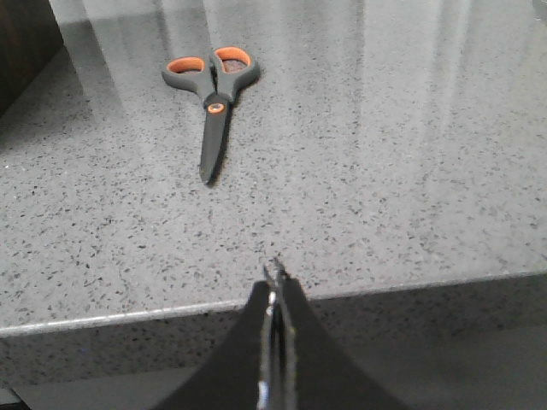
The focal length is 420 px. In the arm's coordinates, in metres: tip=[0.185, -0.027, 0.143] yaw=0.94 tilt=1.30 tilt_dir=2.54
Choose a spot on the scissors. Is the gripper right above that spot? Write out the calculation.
Scissors: at (214, 102)
Going straight down, the gripper lands at: (290, 383)
Error right in the picture ≈ -0.045 m
Error up in the picture ≈ 0.207 m
Picture right, in the arm's axes = (cos(yaw), sin(yaw)) = (cos(0.94), sin(0.94)) = (0.590, 0.808)
Picture up, in the arm's axes = (-sin(yaw), cos(yaw)) = (-0.808, 0.590)
Move = error right * picture right + error up * picture up = -0.045 * (0.590, 0.808) + 0.207 * (-0.808, 0.590) = (-0.194, 0.086) m
Target = tip + move = (0.185, -0.027) + (-0.194, 0.086) = (-0.009, 0.059) m
Length of the move = sqrt((-0.194)^2 + 0.086^2) = 0.212 m
Lined up (within 0.02 m)? 0.212 >= 0.02, so no
